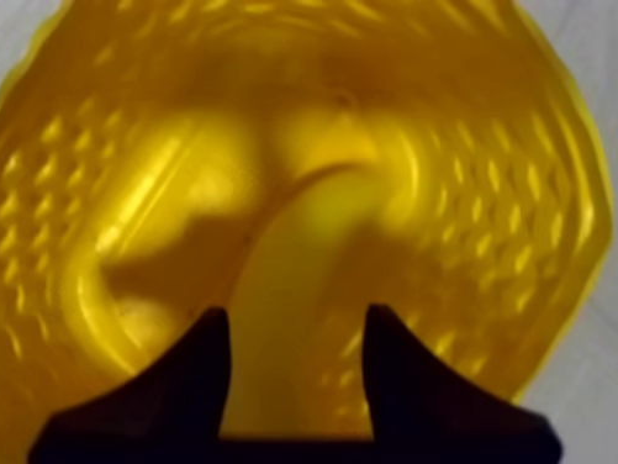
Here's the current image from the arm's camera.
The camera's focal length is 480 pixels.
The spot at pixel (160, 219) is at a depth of 19 centimeters.
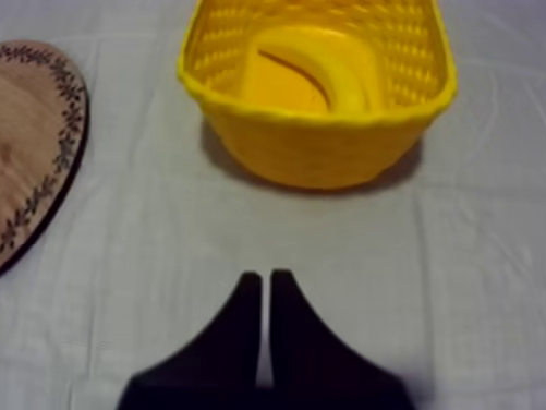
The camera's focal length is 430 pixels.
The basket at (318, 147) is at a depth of 25 centimeters.
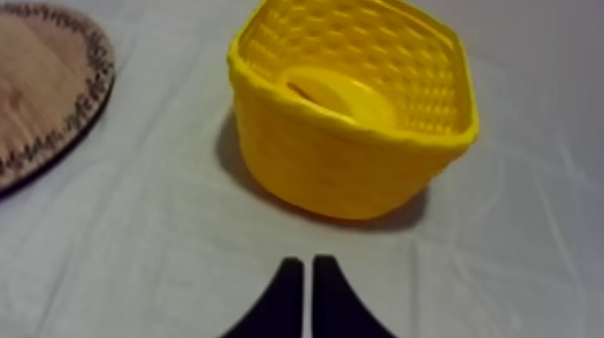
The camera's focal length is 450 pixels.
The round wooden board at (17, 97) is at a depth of 33 centimeters.
